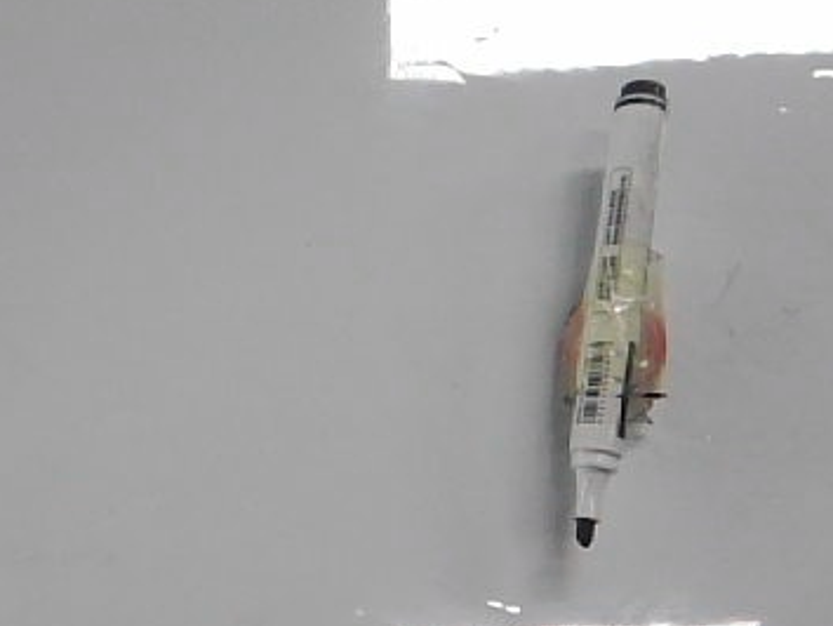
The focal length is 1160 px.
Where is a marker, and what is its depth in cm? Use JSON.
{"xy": [615, 335], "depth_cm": 32.7}
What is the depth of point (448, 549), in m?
0.337
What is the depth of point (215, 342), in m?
0.352
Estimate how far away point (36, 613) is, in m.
0.334
